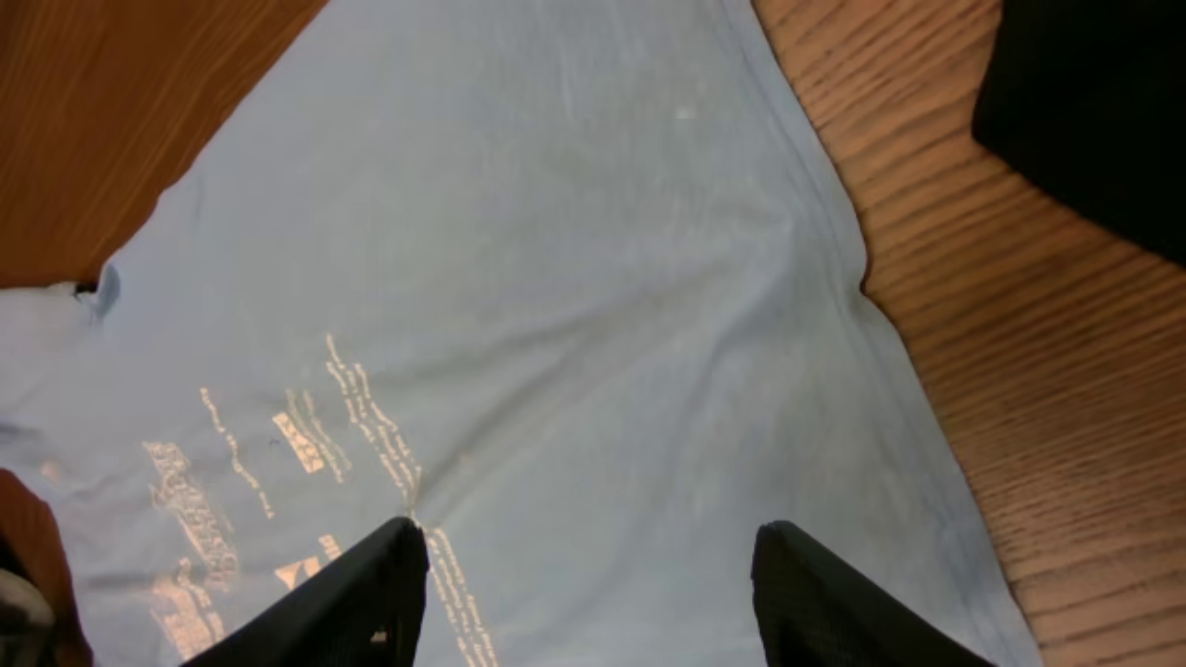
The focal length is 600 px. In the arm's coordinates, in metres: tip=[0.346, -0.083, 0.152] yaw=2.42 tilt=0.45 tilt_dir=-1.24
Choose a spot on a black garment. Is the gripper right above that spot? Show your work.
Black garment: at (1081, 104)
Spot straight below the gripper: (745, 342)
Error right in the picture: about 0.094 m
Error up in the picture: about 0.084 m
Picture right, in the arm's axes = (cos(yaw), sin(yaw)) = (cos(2.42), sin(2.42)) = (-0.751, 0.661)
Picture up, in the arm's axes = (-sin(yaw), cos(yaw)) = (-0.661, -0.751)
Move = error right * picture right + error up * picture up = 0.094 * (-0.751, 0.661) + 0.084 * (-0.661, -0.751) = (-0.126, -0.001) m
Goal = tip + move = (0.346, -0.083) + (-0.126, -0.001) = (0.220, -0.084) m
Length of the move = sqrt((-0.126)^2 + (-0.001)^2) = 0.126 m
Lined up (within 0.02 m)? 0.126 >= 0.02, so no
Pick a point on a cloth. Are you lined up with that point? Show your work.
Cloth: at (479, 308)
Spot straight below the gripper: (745, 342)
Error right in the picture: about -0.126 m
Error up in the picture: about 0.004 m
Picture right, in the arm's axes = (cos(yaw), sin(yaw)) = (cos(2.42), sin(2.42)) = (-0.751, 0.661)
Picture up, in the arm's axes = (-sin(yaw), cos(yaw)) = (-0.661, -0.751)
Move = error right * picture right + error up * picture up = -0.126 * (-0.751, 0.661) + 0.004 * (-0.661, -0.751) = (0.092, -0.086) m
Goal = tip + move = (0.346, -0.083) + (0.092, -0.086) = (0.438, -0.169) m
Length of the move = sqrt(0.092^2 + (-0.086)^2) = 0.126 m
Lined up (within 0.02 m)? 0.126 >= 0.02, so no
